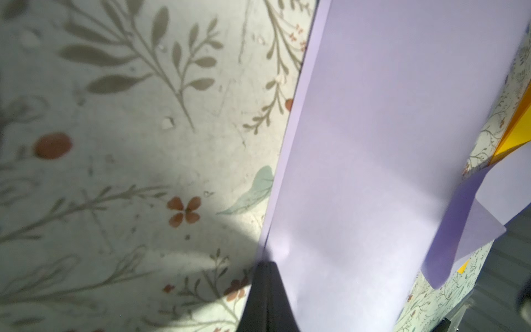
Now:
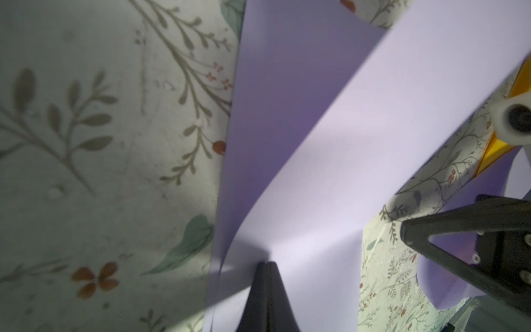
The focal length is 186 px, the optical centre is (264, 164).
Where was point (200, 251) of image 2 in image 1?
[262, 201]
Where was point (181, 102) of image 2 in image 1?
[268, 57]
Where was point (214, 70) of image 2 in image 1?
[296, 31]
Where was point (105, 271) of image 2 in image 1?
[191, 204]
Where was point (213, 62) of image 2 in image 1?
[296, 24]
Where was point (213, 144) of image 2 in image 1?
[286, 100]
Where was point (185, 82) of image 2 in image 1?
[273, 38]
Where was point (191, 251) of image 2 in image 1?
[256, 199]
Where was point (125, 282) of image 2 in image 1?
[204, 218]
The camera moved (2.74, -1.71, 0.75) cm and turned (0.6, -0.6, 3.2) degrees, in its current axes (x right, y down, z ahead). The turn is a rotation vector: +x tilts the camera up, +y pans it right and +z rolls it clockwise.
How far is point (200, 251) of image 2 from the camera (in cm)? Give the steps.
In image 1: (262, 201)
Lens distortion: small, but non-square pixels can throw off triangulation
Estimated depth: about 7.6 cm
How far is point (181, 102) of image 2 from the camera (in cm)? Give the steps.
In image 1: (268, 57)
Lens distortion: small, but non-square pixels can throw off triangulation
Estimated depth: about 6.1 cm
